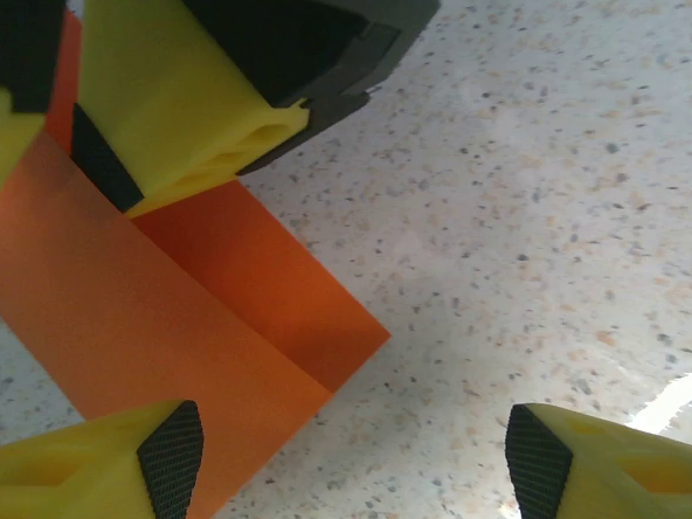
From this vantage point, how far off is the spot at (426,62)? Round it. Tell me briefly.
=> The spot at (426,62) has a depth from the camera of 6 inches.
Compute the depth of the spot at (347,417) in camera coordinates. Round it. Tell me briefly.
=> Relative to the camera, the spot at (347,417) sits at a depth of 6 inches.
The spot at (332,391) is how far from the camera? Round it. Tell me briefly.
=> The spot at (332,391) lies at roughly 6 inches from the camera.
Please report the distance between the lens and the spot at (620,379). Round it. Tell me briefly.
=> The spot at (620,379) lies at roughly 5 inches from the camera.
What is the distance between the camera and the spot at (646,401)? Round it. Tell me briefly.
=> The estimated depth of the spot at (646,401) from the camera is 5 inches.
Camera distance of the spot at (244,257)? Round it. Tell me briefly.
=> The spot at (244,257) is at a depth of 6 inches.
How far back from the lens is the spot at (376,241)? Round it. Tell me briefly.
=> The distance from the camera to the spot at (376,241) is 6 inches.
